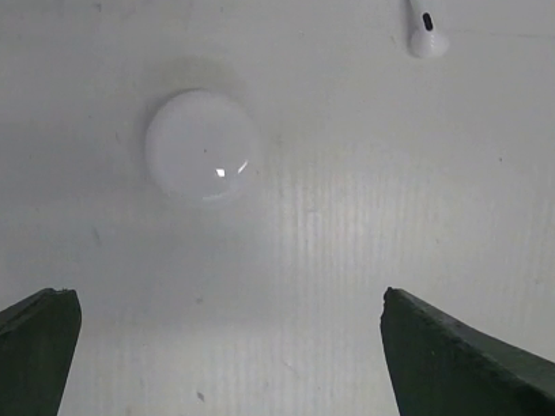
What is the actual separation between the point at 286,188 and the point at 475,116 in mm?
94

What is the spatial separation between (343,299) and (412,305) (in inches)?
5.05

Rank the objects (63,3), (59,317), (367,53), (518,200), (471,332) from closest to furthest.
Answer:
(471,332) < (59,317) < (63,3) < (367,53) < (518,200)

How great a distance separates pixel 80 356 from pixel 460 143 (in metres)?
0.201

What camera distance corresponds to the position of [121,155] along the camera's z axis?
22.8 centimetres

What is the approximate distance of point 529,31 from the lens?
256 millimetres

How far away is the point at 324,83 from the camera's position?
0.791ft

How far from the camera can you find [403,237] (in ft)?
0.841

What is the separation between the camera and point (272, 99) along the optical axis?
0.780 ft

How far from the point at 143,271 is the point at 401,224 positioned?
0.121 meters

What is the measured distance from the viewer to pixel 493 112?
0.257m

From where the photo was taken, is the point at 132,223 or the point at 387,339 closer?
the point at 387,339

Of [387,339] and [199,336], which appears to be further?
[199,336]

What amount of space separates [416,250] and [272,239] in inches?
2.73

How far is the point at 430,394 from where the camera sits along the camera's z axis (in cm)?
11.3

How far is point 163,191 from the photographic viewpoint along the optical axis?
0.762ft

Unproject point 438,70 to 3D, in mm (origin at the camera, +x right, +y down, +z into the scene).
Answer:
(72, -62, 250)

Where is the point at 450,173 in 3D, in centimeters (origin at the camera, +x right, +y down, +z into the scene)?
(8.0, -1.6, 25.7)

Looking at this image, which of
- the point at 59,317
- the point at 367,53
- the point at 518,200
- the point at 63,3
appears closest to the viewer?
the point at 59,317

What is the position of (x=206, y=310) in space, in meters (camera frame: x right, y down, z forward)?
(-0.033, 0.047, 0.243)

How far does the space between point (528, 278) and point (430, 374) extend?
18.2 centimetres

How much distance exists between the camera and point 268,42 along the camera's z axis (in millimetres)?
235

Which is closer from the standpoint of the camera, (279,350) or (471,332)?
(471,332)
